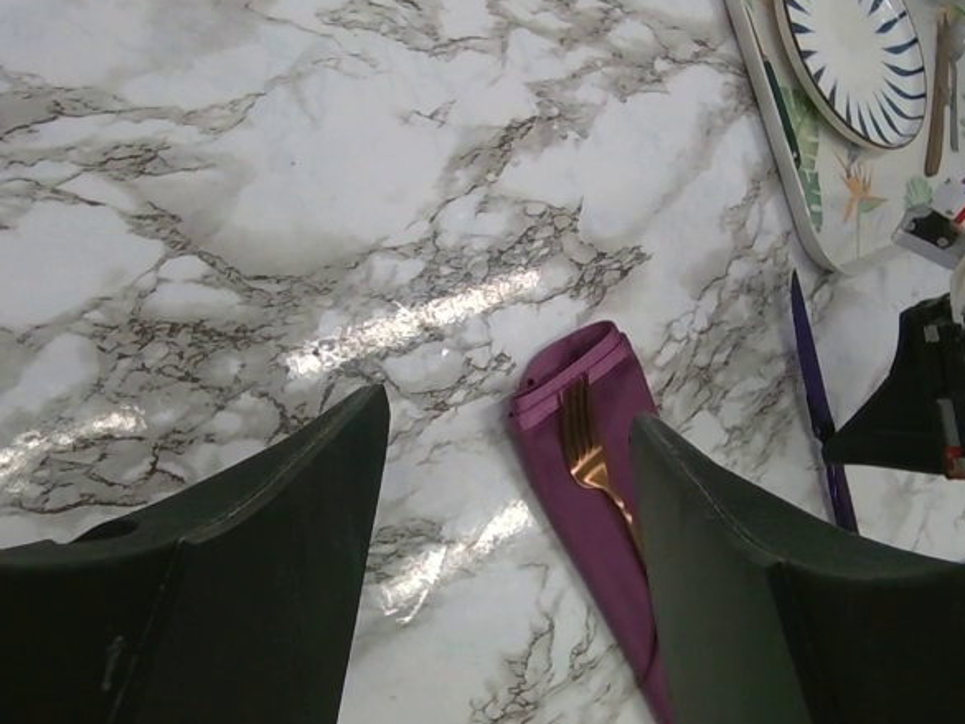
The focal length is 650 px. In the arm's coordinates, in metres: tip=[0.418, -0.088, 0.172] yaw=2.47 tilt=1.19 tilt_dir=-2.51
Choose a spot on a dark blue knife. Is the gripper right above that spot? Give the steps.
Dark blue knife: pixel (822, 423)
Spot straight below the gripper: (326, 462)
Gap right in the picture ≈ 0.335 m
Gap up in the picture ≈ 0.035 m
Picture right, in the arm's axes = (cos(yaw), sin(yaw)) = (cos(2.47), sin(2.47)) = (-0.783, 0.622)
Picture up, in the arm's axes = (-sin(yaw), cos(yaw)) = (-0.622, -0.783)
Move = gap right * picture right + gap up * picture up = 0.335 * (-0.783, 0.622) + 0.035 * (-0.622, -0.783) = (-0.284, 0.181) m
Goal = tip + move = (0.418, -0.088) + (-0.284, 0.181) = (0.134, 0.093) m
Distance to move = sqrt((-0.284)^2 + 0.181^2) = 0.337 m
Lined up (within 0.02 m)? 0.337 >= 0.02, so no
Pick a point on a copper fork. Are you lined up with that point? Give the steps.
Copper fork: pixel (581, 437)
Spot straight below the gripper: (326, 462)
Gap right in the picture ≈ 0.127 m
Gap up in the picture ≈ 0.015 m
Picture right, in the arm's axes = (cos(yaw), sin(yaw)) = (cos(2.47), sin(2.47)) = (-0.783, 0.622)
Picture up, in the arm's axes = (-sin(yaw), cos(yaw)) = (-0.622, -0.783)
Move = gap right * picture right + gap up * picture up = 0.127 * (-0.783, 0.622) + 0.015 * (-0.622, -0.783) = (-0.109, 0.067) m
Goal = tip + move = (0.418, -0.088) + (-0.109, 0.067) = (0.309, -0.021) m
Distance to move = sqrt((-0.109)^2 + 0.067^2) = 0.128 m
Lined up (within 0.02 m)? 0.128 >= 0.02, so no
